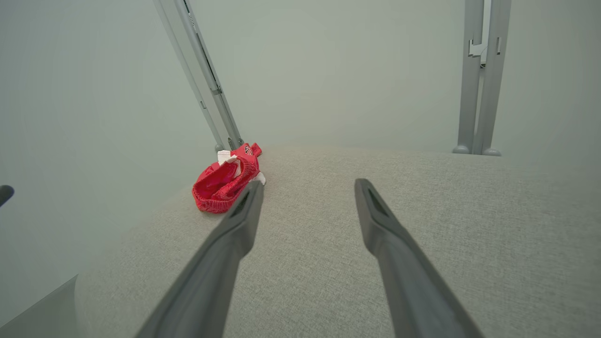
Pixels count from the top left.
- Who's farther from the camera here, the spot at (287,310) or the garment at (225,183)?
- I'd go with the garment at (225,183).
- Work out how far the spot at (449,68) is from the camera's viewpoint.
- Somewhere near 56.7 centimetres.
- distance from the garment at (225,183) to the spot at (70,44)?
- Looks like 81.2 centimetres.
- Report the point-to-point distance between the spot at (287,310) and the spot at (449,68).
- They're about 64.4 centimetres apart.
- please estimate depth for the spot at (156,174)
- The camera is 97.5 centimetres from the spot at (156,174).
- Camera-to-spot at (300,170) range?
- It's about 45.0 centimetres away.
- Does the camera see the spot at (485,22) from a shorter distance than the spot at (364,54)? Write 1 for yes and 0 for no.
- 1
